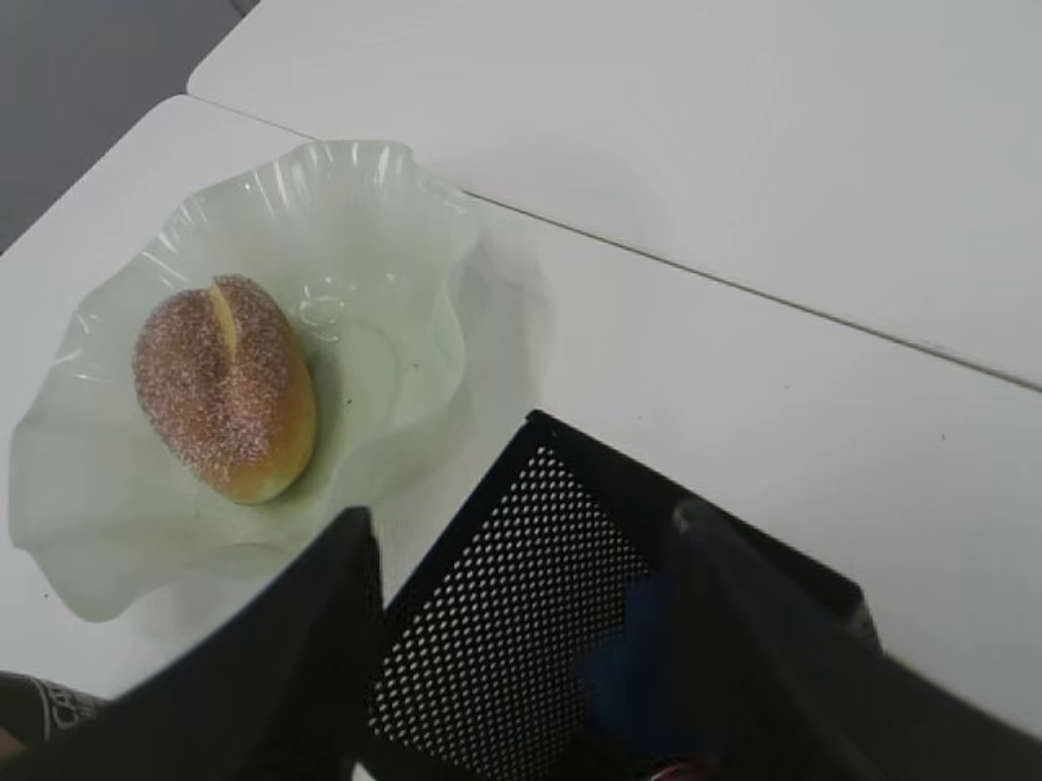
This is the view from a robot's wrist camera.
If an editor dragged the two together until they overlapped, respecting occlusion by depth, which of the bread near (225, 386) or the blurred blue pencil sharpener near (643, 653) would get covered? -> the bread
Would a block dropped immediately to the image-left of the blurred blue pencil sharpener near (643, 653) crowd the space between the blurred blue pencil sharpener near (643, 653) and the bread near (225, 386)? -> yes
In image pixels, stepping by dx = x of the bread near (225, 386) minus x of the blurred blue pencil sharpener near (643, 653) moves you which way, right or left? -> left
If pixel size alone were used to judge real size, would that method overestimate or underestimate the bread near (225, 386) relative to the blurred blue pencil sharpener near (643, 653)? -> underestimate
